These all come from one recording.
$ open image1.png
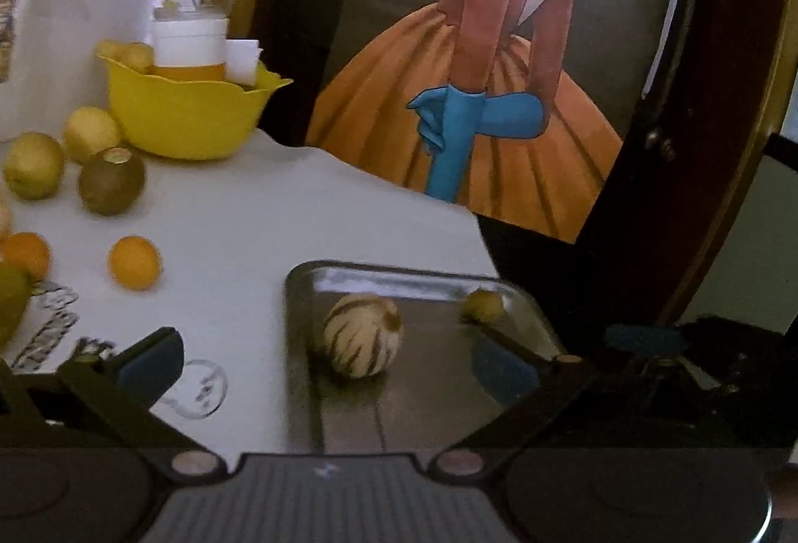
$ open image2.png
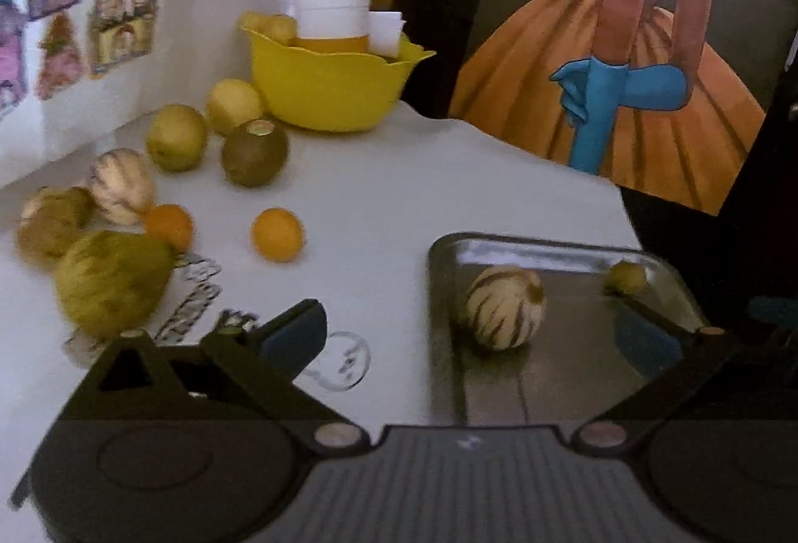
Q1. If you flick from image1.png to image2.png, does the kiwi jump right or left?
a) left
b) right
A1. b) right

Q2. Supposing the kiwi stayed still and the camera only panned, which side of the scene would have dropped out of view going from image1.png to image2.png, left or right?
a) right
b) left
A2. a) right

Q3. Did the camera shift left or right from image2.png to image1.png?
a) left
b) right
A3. b) right

